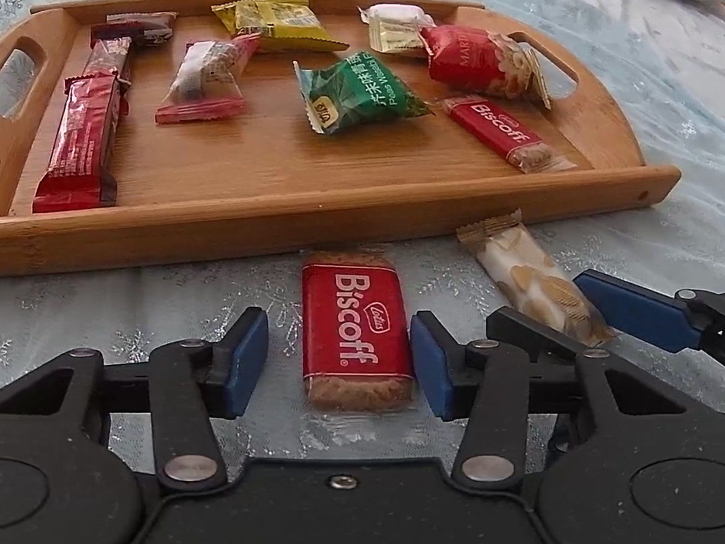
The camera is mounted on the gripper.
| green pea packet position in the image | (360, 95) |
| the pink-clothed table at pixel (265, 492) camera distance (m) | not in view |
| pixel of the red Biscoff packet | (356, 335) |
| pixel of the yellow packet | (278, 24) |
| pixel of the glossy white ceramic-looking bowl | not in this picture |
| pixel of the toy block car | not visible |
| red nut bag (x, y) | (482, 65) |
